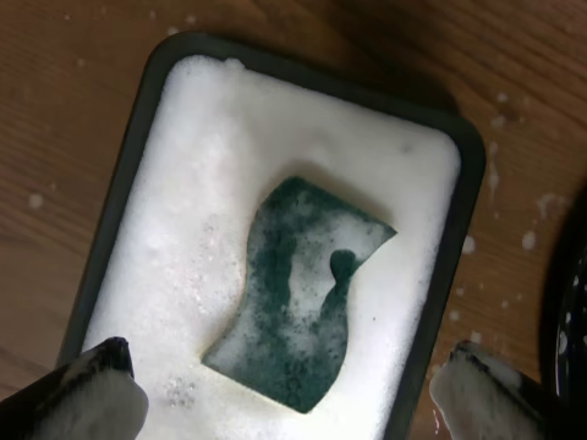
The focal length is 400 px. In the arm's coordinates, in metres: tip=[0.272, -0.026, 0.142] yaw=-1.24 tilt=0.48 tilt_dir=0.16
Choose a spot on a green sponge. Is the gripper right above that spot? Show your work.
Green sponge: at (294, 293)
Spot straight below the gripper: (270, 288)
Gap right in the image: about 0.013 m
Gap up in the image: about -0.003 m
Image right, in the arm's axes = (cos(yaw), sin(yaw)) = (cos(-1.24), sin(-1.24)) = (0.325, -0.946)
Image up, in the arm's axes = (-sin(yaw), cos(yaw)) = (0.946, 0.325)
Move = gap right * image right + gap up * image up = 0.013 * (0.325, -0.946) + (-0.003) * (0.946, 0.325) = (0.001, -0.013) m
Target = tip + move = (0.272, -0.026) + (0.001, -0.013) = (0.273, -0.039) m
Length of the move = sqrt(0.001^2 + (-0.013)^2) = 0.013 m
Lined up (within 0.02 m)? 0.013 < 0.02, so yes
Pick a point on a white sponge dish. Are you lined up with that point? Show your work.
White sponge dish: at (122, 201)
Spot straight below the gripper: (270, 288)
Gap right in the image: about -0.081 m
Gap up in the image: about 0.046 m
Image right, in the arm's axes = (cos(yaw), sin(yaw)) = (cos(-1.24), sin(-1.24)) = (0.325, -0.946)
Image up, in the arm's axes = (-sin(yaw), cos(yaw)) = (0.946, 0.325)
Move = gap right * image right + gap up * image up = -0.081 * (0.325, -0.946) + 0.046 * (0.946, 0.325) = (0.017, 0.092) m
Target = tip + move = (0.272, -0.026) + (0.017, 0.092) = (0.289, 0.066) m
Length of the move = sqrt(0.017^2 + 0.092^2) = 0.094 m
Lined up (within 0.02 m)? 0.094 >= 0.02, so no
